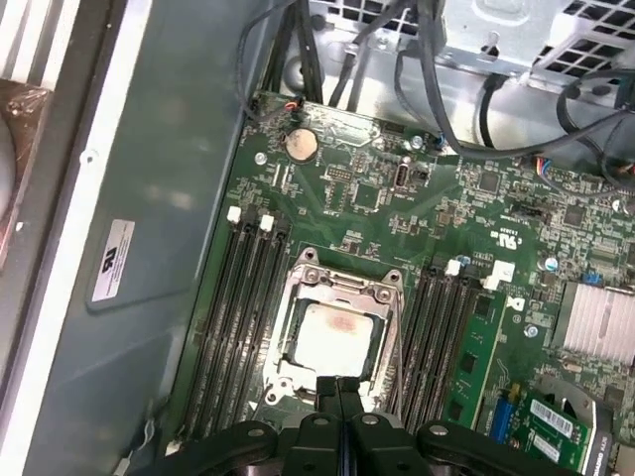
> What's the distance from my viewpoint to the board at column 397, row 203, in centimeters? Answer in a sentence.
Measured from the camera, the board at column 397, row 203 is 25.2 cm away.
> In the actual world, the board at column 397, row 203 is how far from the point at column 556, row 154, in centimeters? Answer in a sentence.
Between the board at column 397, row 203 and the point at column 556, row 154, the distance is 11.5 cm.
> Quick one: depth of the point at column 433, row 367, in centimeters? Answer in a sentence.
The distance between the lens and the point at column 433, row 367 is 24.6 cm.
